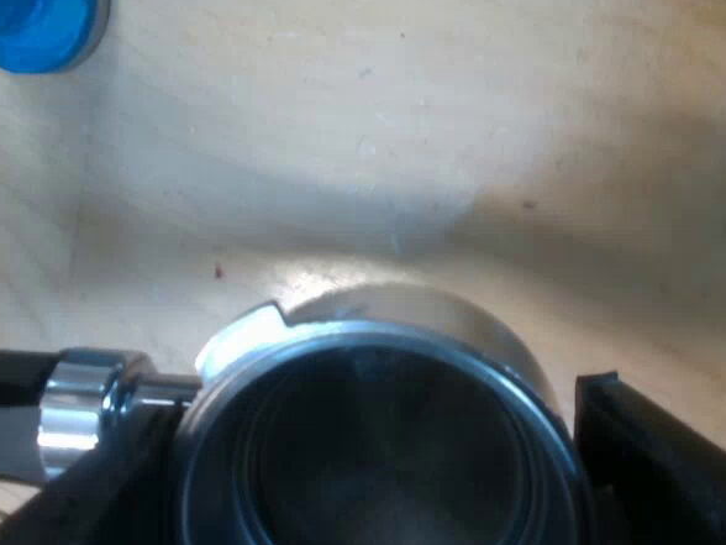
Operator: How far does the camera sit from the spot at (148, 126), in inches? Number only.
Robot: 9.7
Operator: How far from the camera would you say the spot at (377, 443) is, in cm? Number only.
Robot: 12.8
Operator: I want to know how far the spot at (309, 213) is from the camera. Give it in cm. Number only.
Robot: 23.7
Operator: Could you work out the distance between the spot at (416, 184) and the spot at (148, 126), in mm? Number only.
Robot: 91
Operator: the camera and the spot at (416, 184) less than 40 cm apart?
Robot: yes
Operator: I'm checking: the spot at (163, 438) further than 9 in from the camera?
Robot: no
